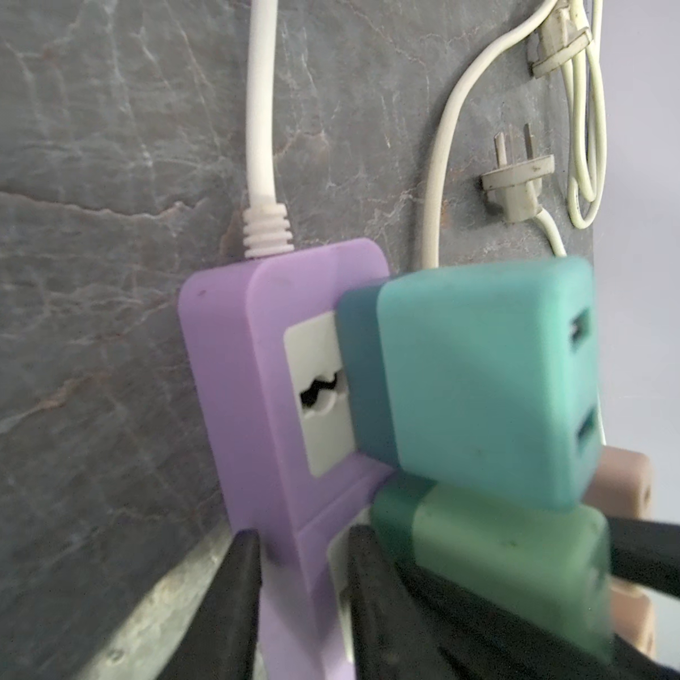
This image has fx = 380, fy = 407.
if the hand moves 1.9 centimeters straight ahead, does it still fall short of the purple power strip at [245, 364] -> No.
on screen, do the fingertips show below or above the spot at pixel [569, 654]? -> The fingertips appear above the spot at pixel [569, 654] in the photo.
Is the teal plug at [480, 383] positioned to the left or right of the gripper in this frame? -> Pretty sure it's right.
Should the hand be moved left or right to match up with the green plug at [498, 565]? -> Looks like right.
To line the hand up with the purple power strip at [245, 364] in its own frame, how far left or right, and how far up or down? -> Shift 1.0 centimeters left and 4.6 centimeters up.
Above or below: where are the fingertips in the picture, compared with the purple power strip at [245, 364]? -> The fingertips appear below the purple power strip at [245, 364] in the picture.
